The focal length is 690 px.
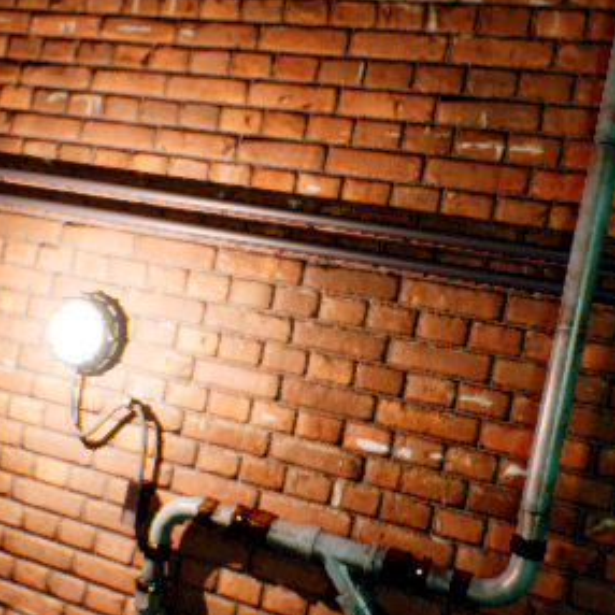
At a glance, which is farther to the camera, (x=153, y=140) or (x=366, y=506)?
(x=153, y=140)

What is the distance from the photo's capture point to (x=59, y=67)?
2627 millimetres

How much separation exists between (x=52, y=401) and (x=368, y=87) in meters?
1.51

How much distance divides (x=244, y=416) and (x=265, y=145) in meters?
0.87

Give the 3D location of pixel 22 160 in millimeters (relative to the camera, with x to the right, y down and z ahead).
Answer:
(-1014, -521, 2645)

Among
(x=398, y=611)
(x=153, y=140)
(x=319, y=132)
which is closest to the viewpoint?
(x=398, y=611)

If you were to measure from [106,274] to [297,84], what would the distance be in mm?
909

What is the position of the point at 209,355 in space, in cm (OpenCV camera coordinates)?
(-31, 16, 227)

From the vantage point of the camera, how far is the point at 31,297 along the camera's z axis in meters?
2.56

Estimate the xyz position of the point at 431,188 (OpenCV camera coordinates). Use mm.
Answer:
(377, -350, 2054)

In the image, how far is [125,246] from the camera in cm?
244

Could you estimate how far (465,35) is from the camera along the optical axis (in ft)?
6.79

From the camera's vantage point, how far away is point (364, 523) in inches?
79.1

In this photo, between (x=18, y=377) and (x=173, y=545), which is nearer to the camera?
(x=173, y=545)

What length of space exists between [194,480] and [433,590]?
0.84 m

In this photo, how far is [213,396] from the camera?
7.37ft

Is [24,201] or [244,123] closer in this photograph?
[244,123]

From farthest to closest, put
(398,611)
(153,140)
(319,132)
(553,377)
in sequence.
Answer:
(153,140), (319,132), (398,611), (553,377)

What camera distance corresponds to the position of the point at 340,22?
2.23m

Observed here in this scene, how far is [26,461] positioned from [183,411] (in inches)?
25.5

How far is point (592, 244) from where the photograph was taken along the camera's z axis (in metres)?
1.77

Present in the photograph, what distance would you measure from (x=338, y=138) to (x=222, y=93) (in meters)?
0.45

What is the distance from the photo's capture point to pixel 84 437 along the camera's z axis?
7.92ft
